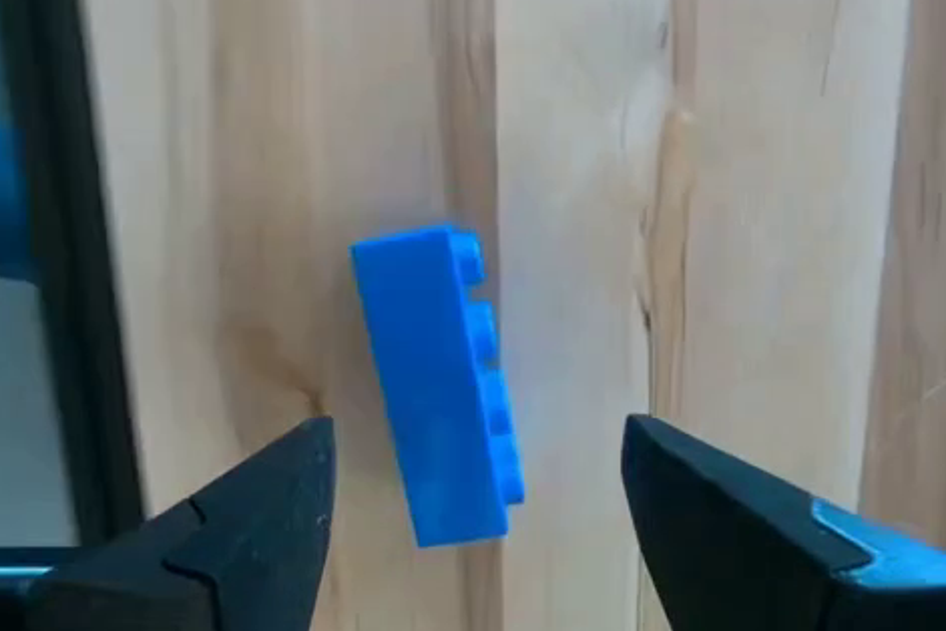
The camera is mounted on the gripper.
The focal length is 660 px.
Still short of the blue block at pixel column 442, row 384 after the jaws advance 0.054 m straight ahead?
No.
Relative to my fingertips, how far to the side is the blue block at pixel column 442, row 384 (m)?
left 0.007
